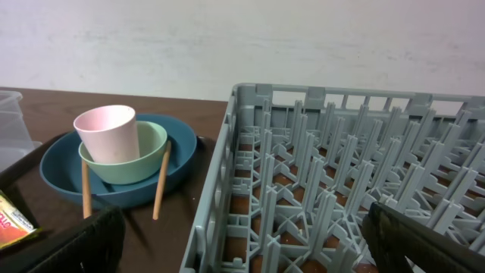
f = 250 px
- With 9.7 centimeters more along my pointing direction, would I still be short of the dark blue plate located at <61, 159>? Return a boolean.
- True
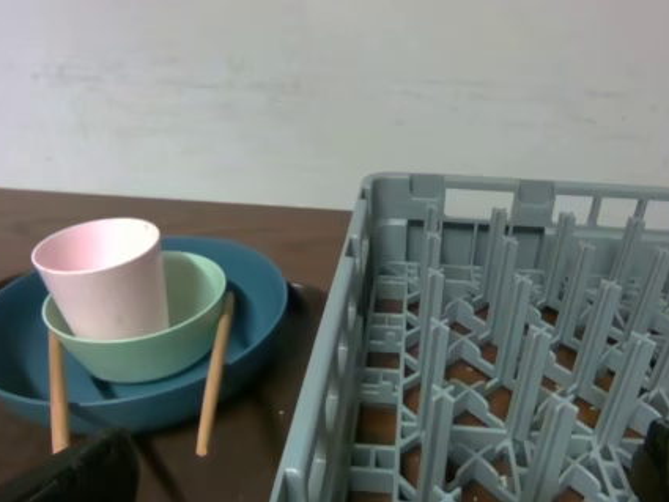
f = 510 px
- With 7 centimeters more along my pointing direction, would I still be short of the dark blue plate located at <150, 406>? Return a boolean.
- True
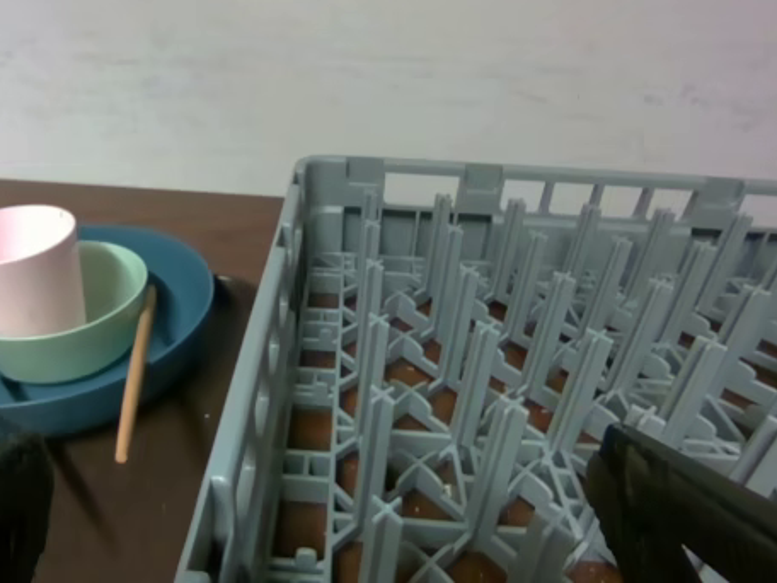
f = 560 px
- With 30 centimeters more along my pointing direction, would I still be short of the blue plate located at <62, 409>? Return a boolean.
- False
